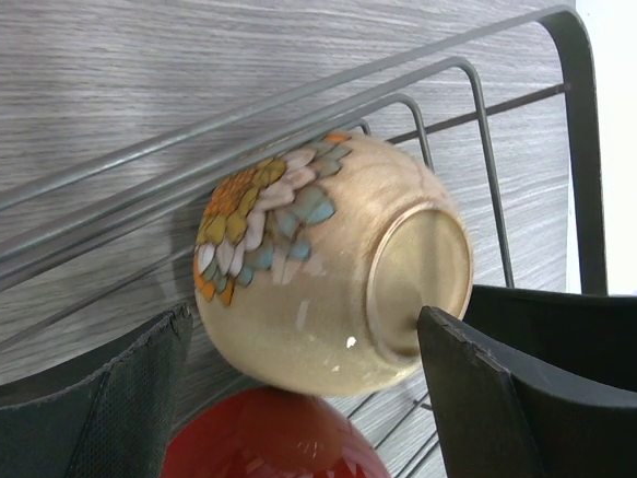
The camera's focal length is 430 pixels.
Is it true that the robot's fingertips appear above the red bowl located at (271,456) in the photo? Yes.
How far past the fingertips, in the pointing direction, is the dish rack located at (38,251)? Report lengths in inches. Approx. 0.7 inches.
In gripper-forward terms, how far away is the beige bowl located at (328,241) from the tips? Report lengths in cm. Around 0.5 centimetres to go.
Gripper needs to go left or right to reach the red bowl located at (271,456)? It's left for the red bowl located at (271,456).
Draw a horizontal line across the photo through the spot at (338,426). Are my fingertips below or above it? In the photo, the fingertips are above the spot at (338,426).
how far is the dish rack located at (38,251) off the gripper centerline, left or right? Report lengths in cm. Approximately 9.4 centimetres to the left.
